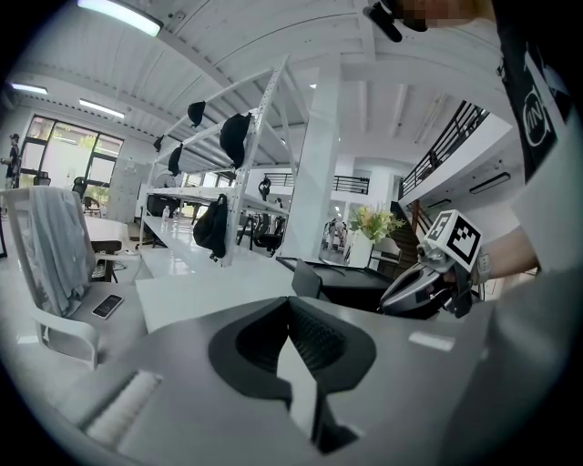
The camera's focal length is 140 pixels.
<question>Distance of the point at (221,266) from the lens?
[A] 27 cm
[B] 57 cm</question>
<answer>B</answer>
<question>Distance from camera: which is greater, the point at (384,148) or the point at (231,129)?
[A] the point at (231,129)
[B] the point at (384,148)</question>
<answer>B</answer>
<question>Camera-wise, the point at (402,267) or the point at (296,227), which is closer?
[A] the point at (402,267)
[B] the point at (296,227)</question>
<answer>B</answer>
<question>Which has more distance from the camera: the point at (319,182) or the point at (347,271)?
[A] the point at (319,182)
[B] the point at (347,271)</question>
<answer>A</answer>
